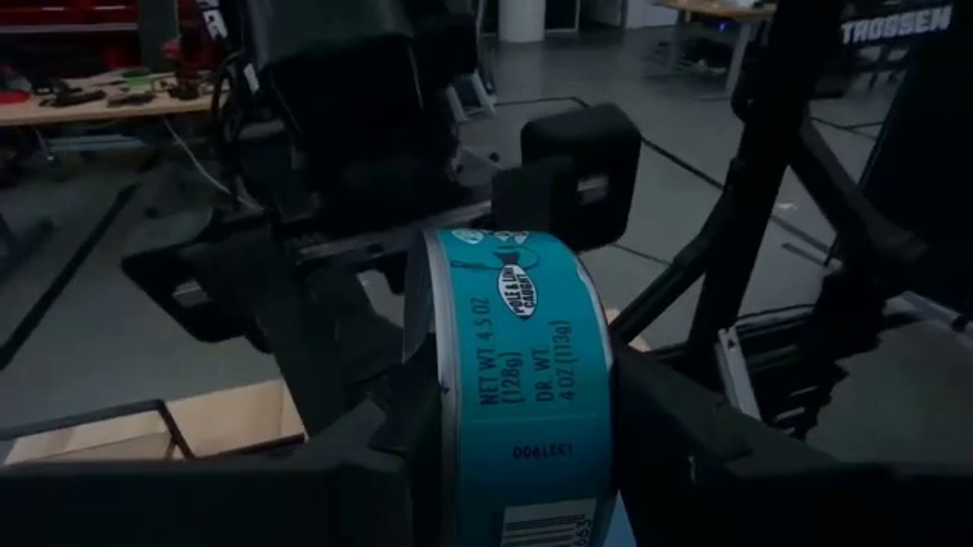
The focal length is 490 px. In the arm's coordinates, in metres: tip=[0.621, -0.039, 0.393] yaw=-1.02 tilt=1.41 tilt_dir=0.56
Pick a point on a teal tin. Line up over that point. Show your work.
Teal tin: pixel (523, 350)
Where the gripper would land: (535, 363)
Error right in the picture ≈ -0.003 m
Error up in the picture ≈ -0.016 m, ignoring height (the point only appears above the landing spot because of the viewpoint)
Picture right, in the arm's axes = (cos(yaw), sin(yaw)) = (cos(-1.02), sin(-1.02)) = (0.523, -0.852)
Picture up, in the arm's axes = (-sin(yaw), cos(yaw)) = (0.852, 0.523)
Move = error right × picture right + error up × picture up = -0.003 × (0.523, -0.852) + (-0.016) × (0.852, 0.523) = (-0.015, -0.006) m
New position = tip + move = (0.621, -0.039) + (-0.015, -0.006) = (0.606, -0.045) m
Distance to move = √((-0.015)² + (-0.006)²) = 0.016 m
Lined up to begin with (within 0.02 m)? 0.016 < 0.02, so yes
